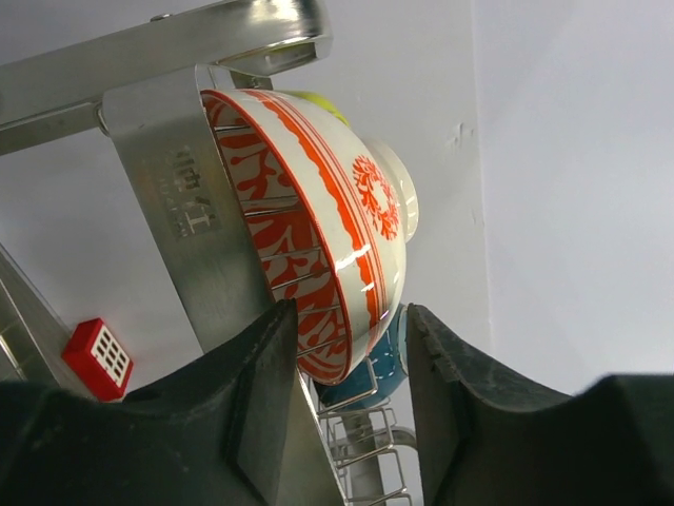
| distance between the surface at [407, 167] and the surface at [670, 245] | 18.1 inches |
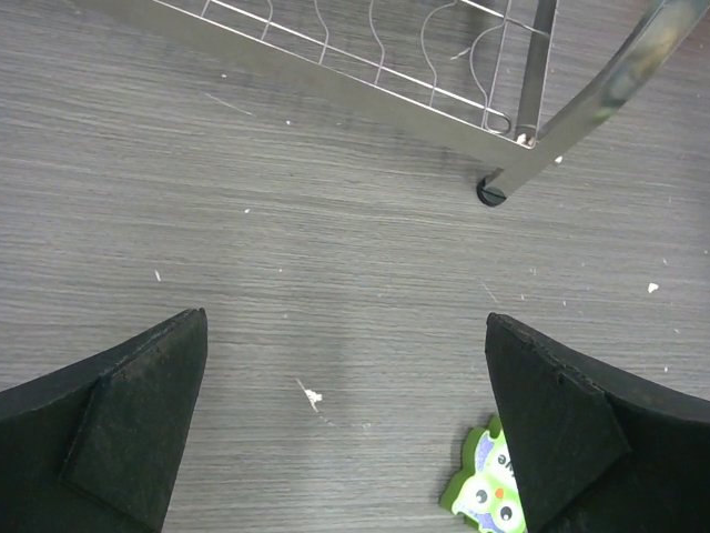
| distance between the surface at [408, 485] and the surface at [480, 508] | 1.7 inches |
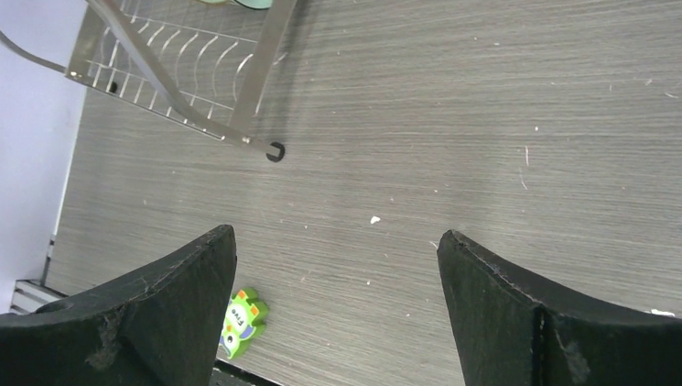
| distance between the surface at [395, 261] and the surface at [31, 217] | 27.3 inches |
